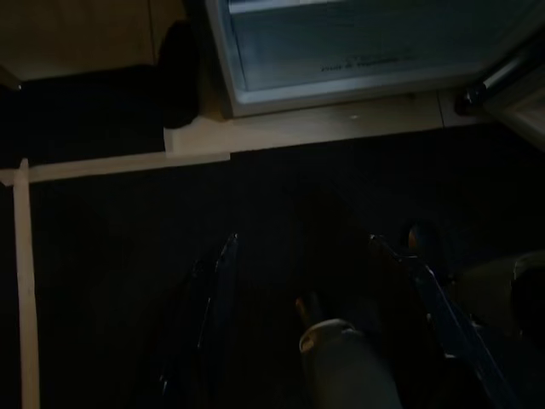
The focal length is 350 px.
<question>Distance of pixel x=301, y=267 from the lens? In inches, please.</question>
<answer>26.6in from the camera.</answer>
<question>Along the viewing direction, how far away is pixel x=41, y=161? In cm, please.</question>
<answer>It's 68.9cm away.</answer>
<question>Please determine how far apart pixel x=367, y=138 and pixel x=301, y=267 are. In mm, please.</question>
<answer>approx 296mm</answer>
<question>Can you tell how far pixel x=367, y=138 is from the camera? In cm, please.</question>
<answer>71.0cm.</answer>
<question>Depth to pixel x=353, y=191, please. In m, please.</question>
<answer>Somewhere near 0.696m.</answer>
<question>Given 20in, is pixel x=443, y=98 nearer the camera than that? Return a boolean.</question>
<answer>false</answer>
